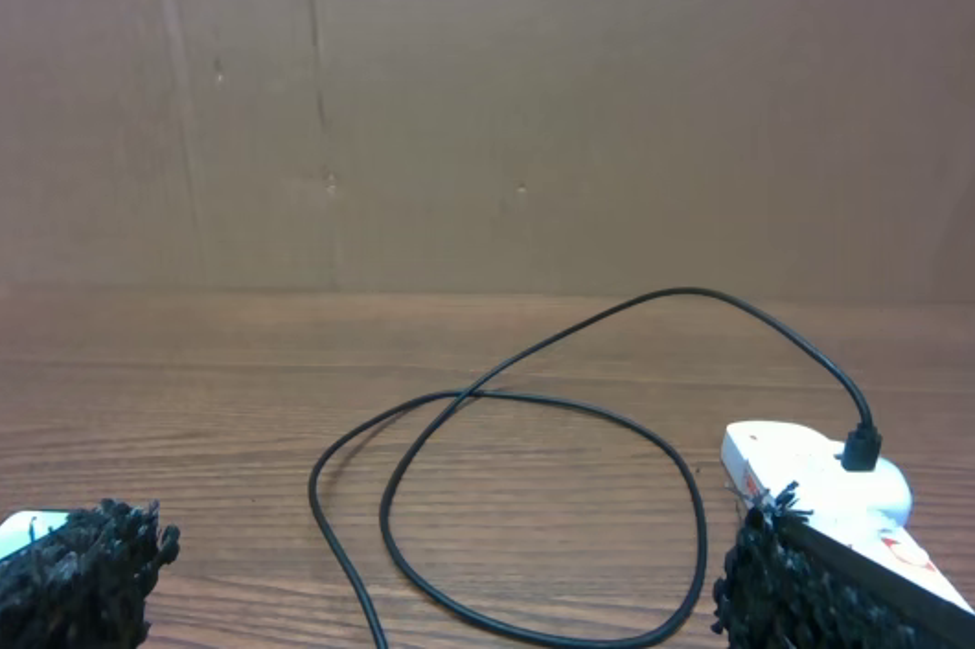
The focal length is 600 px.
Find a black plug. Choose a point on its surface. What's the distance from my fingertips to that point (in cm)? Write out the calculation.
Where the fingertips would meet: at (447, 534), depth ≈ 9.5 cm
Black plug: at (861, 449), depth ≈ 28.6 cm
Forward = object depth - fingertip depth = 28.6 - 9.5 = 19.1 cm
Right of the fingertips ≈ 20.0 cm
Down from the fingertips ≈ 3.0 cm
Total distance = √(forward² + right² + down²) = √(19.1² + 20.0² + 3.0²) = 27.8 cm
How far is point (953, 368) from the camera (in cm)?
48.3
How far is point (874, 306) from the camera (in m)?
0.594
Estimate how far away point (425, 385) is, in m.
0.481
